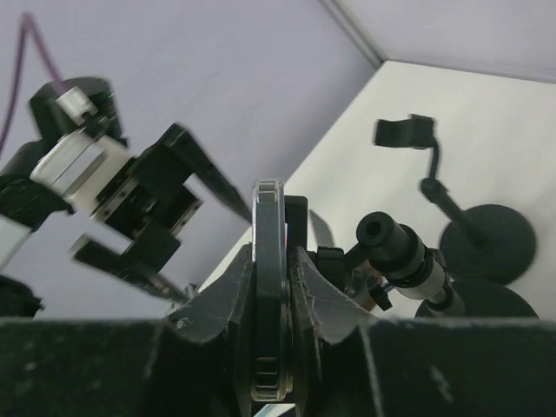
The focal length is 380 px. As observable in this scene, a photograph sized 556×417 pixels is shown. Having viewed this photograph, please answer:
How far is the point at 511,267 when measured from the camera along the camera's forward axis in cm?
42.4

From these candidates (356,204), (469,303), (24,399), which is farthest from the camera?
(356,204)

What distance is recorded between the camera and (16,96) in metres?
0.673

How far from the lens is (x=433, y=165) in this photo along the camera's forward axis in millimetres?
389

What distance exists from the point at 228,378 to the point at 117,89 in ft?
2.565

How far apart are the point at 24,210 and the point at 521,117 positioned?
24.84 inches

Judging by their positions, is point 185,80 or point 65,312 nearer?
point 185,80

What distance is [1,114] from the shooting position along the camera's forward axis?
680mm

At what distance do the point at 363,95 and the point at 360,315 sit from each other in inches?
32.58

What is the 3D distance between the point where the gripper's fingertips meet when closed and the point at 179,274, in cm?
86.3

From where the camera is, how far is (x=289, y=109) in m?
0.875

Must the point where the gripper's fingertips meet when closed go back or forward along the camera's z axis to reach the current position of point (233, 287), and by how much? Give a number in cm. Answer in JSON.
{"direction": "back", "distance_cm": 5.2}

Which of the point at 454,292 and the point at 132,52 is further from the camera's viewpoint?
the point at 132,52

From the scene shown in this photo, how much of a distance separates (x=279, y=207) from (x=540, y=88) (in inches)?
22.35

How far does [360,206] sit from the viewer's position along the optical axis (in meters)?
0.665

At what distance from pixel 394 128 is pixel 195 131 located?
0.533 metres

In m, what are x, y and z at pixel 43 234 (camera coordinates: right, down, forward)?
(-0.499, 0.055, 0.793)

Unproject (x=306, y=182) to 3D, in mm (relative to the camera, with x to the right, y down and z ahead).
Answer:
(62, -56, 826)

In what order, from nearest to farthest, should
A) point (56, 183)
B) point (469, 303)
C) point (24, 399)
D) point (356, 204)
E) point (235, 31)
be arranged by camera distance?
point (24, 399), point (56, 183), point (469, 303), point (356, 204), point (235, 31)

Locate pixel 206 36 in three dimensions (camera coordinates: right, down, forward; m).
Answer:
(-0.143, -0.343, 0.749)

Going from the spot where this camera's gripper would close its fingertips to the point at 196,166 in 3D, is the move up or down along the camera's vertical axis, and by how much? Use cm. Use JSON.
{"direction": "up", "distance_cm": 5.4}

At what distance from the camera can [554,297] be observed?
389 mm

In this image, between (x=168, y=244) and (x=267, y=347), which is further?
(x=168, y=244)

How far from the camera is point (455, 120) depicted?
0.609 meters

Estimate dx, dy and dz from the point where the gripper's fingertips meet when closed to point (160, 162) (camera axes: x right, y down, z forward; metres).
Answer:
(-0.099, -0.057, 0.172)

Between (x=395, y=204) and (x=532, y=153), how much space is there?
19.7 centimetres

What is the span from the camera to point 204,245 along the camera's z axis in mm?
950
